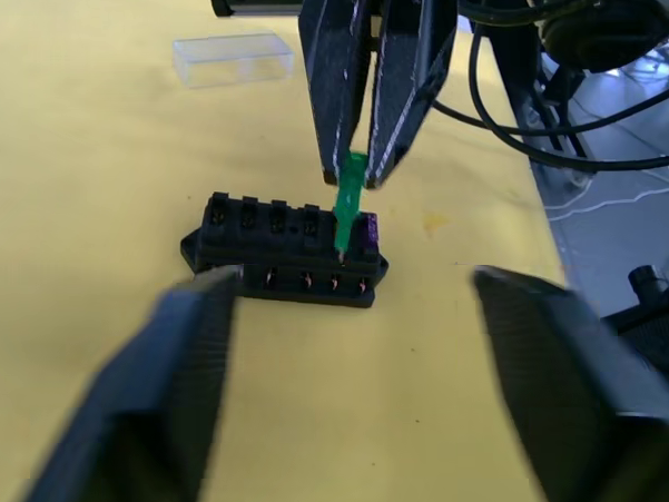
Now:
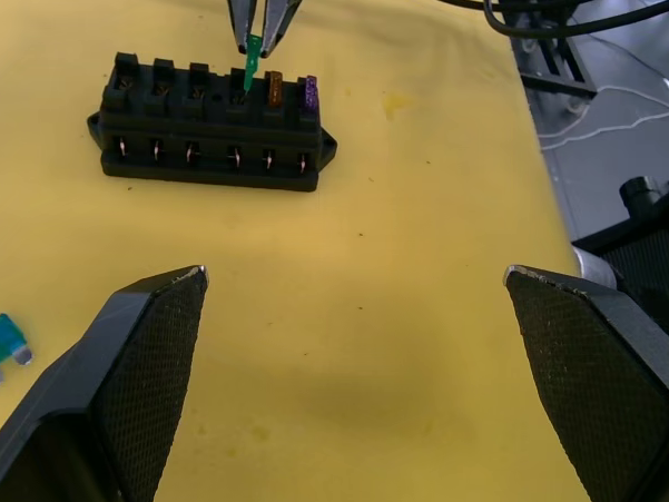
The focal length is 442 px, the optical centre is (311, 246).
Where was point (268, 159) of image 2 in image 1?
[334, 282]
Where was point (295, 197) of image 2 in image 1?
[354, 313]
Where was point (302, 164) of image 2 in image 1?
[362, 286]
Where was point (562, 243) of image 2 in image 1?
hidden
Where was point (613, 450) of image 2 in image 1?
on the gripper
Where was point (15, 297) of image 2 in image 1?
hidden
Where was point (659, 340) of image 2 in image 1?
on the gripper
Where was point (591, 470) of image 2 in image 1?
on the gripper
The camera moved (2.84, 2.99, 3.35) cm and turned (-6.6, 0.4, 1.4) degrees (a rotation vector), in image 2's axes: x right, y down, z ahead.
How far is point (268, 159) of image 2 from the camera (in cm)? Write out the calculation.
Match in image 1: (334, 282)
Lens distortion: small
Corrected for the turn = (334, 282) rotated by (6.6, -0.4, -1.4) degrees = (331, 230)
Parallax in y = 230 - 159 = 71 px
Pixels from centre = 230 - 246 = -16 px
Depth = (focal length * move down - pixels from centre * move ahead) / parallax = (442 * 2.99 - (-16) * 3.35) / 71 = (1321.58 - (-53.6)) / 71 = 1375.18 / 71 = 19.4 cm
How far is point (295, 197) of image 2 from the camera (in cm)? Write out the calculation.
Match in image 1: (354, 313)
Lens distortion: small
Corrected for the turn = (354, 313) rotated by (6.6, -0.4, -1.4) degrees = (351, 261)
Parallax in y = 261 - 197 = 64 px
Pixels from centre = 261 - 246 = 15 px
Depth = (focal length * move down - pixels from centre * move ahead) / parallax = (442 * 2.99 - 15 * 3.35) / 64 = (1321.58 - 50.25) / 64 = 1271.33 / 64 = 19.9 cm
